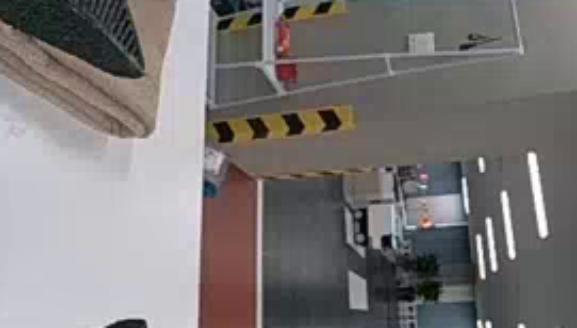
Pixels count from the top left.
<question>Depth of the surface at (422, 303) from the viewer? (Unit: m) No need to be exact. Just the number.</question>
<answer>13.6</answer>
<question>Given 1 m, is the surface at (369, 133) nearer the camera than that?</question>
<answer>no</answer>
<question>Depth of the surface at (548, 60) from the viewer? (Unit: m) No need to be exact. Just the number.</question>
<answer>2.1</answer>
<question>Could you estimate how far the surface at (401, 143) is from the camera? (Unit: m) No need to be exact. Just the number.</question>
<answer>2.6</answer>
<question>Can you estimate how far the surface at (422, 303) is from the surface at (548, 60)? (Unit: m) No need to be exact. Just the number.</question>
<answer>12.8</answer>
